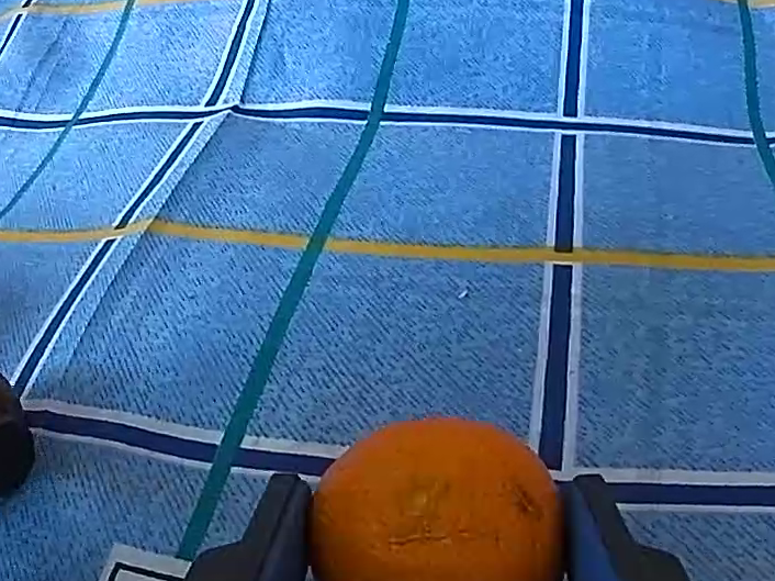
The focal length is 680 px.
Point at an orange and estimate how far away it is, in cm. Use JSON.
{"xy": [438, 518], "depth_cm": 10.2}
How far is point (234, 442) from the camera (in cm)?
16.1
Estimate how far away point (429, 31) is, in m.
0.28
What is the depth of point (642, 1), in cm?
26.1
